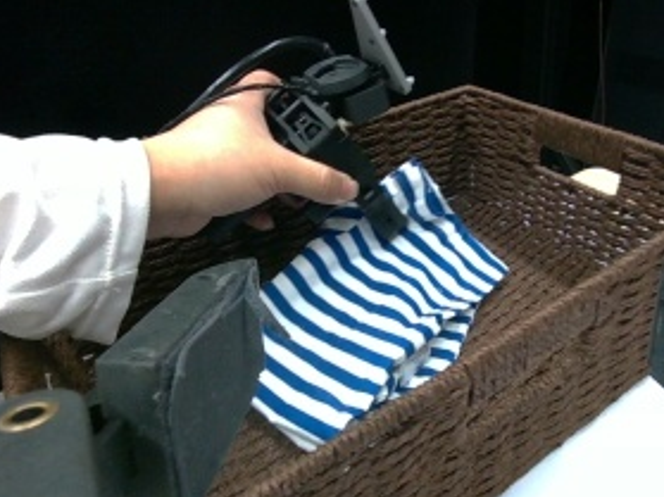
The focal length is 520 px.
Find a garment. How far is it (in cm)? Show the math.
Pixel: (27, 210)
Endpoints: (28, 139), (28, 336)
Apparent size = 336 - 139 = 197 px
Real size ~ 8.8 cm
Distance = focal length * real size / apparent size = 520 * 8.8 / 197 = 23.2 cm
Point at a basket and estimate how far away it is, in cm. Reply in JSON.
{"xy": [398, 481], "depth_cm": 21.0}
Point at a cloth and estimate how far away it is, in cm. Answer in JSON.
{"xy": [372, 298], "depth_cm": 37.7}
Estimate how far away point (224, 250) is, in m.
0.403
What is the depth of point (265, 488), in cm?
16.4
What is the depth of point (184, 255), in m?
0.384
